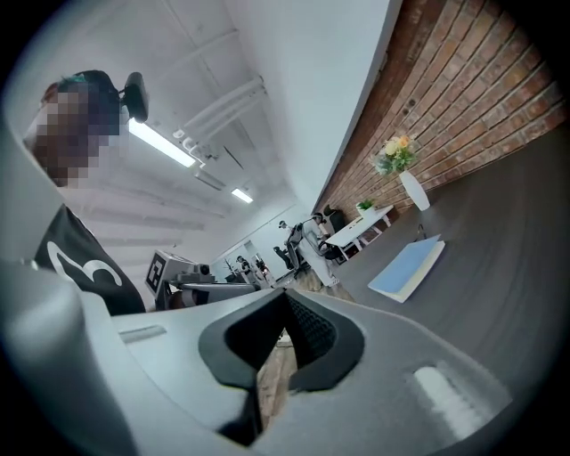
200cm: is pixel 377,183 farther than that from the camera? no
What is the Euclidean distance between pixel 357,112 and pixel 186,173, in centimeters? 307.6cm
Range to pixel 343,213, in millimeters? 2207mm
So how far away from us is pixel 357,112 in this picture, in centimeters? 64.8cm
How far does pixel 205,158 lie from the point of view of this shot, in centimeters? 185.6cm
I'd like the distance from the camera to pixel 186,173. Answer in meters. 2.348m
